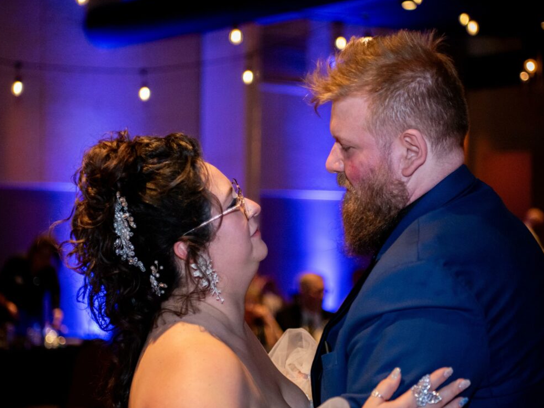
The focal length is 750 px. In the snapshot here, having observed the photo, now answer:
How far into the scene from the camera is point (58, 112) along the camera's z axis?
863 cm

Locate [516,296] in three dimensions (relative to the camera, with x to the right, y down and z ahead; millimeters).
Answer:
(484, 184, 1485)

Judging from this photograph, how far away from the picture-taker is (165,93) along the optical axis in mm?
9305

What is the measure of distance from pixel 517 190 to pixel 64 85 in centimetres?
652

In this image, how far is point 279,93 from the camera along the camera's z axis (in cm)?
905

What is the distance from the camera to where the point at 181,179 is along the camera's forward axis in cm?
187

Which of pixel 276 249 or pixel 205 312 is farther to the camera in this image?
pixel 276 249

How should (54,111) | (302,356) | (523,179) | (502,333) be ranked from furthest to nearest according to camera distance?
(523,179) > (54,111) > (302,356) > (502,333)

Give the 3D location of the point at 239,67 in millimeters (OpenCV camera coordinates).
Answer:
(-384, -1641, 8911)

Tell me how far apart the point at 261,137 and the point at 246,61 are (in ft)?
3.04

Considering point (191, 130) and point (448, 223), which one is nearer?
point (448, 223)

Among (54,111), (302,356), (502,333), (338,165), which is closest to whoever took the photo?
(502,333)

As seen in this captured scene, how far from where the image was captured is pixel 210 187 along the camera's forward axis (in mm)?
1925

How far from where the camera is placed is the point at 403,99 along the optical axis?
5.21ft

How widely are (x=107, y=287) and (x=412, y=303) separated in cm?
89

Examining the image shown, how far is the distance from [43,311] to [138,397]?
4.45 metres

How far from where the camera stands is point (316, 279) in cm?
521

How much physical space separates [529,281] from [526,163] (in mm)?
9820

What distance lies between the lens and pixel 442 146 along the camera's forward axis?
161 centimetres

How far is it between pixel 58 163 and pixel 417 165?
7536 millimetres

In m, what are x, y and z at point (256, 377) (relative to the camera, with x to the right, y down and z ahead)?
(-0.04, 0.44, 1.89)

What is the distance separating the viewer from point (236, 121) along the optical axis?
29.3 feet
